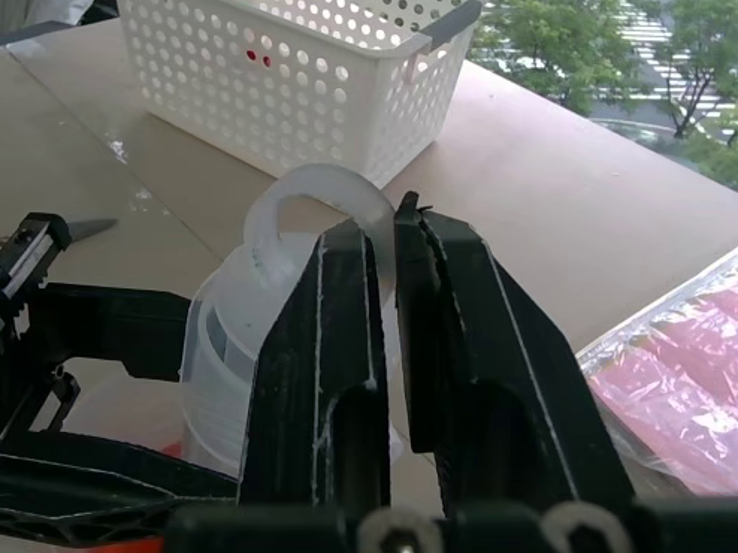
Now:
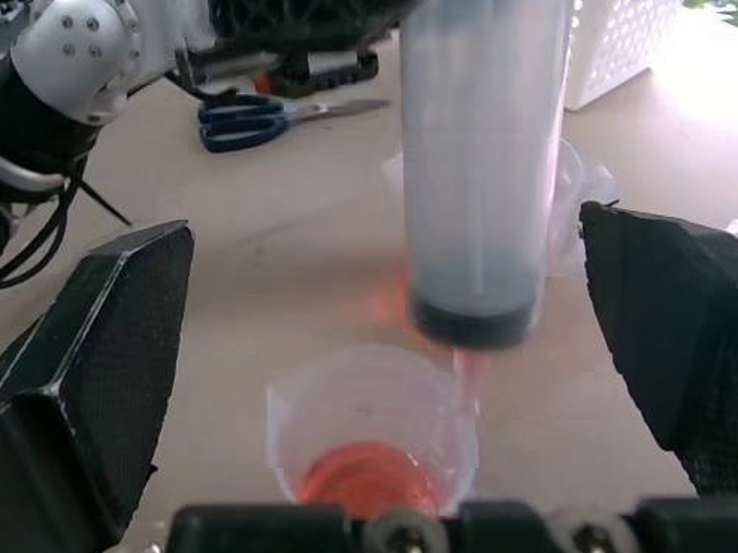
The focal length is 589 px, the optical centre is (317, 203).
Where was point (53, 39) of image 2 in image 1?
out of view
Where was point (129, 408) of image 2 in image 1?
on the gripper
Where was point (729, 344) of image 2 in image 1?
on the gripper
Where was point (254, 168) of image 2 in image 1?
out of view
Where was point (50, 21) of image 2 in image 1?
out of view
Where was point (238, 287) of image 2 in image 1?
out of view
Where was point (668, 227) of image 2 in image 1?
on the gripper
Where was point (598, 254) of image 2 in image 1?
on the gripper
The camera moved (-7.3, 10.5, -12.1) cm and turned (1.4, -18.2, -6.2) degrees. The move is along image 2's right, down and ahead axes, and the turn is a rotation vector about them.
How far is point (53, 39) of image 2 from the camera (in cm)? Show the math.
Match in image 1: out of view, so can't triangulate
Depth by eye ≈ 25.6 cm
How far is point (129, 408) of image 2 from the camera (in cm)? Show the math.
Match in image 1: it moves with the camera, so can't triangulate
Depth by eye ≈ 7.4 cm
